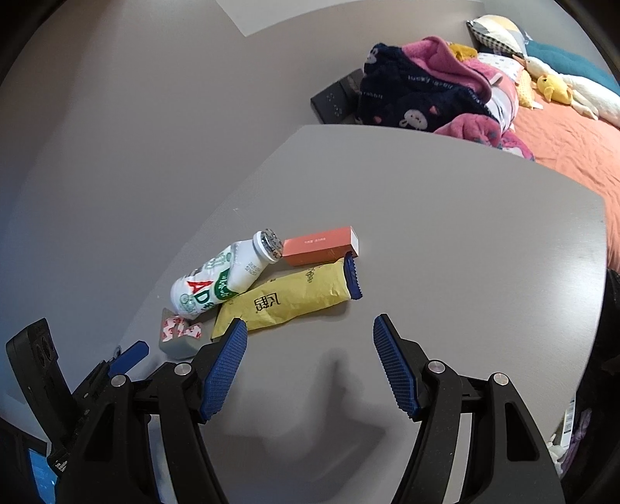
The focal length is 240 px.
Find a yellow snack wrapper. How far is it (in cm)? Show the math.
Pixel: (285, 298)
Opposite edges: (275, 278), (288, 320)
Span in the image = sqrt((288 - 275)**2 + (320 - 278)**2) = 44 px
Actual span ~ 3.5 cm
Distance = focal length * actual span / span in the image = 240 * 3.5 / 44 = 19.1 cm
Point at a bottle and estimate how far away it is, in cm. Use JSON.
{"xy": [235, 268], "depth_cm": 20.7}
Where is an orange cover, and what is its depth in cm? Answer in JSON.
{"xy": [328, 245], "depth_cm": 19.2}
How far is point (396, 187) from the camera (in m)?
0.219
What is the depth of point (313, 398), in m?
0.151
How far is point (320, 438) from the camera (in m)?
0.131
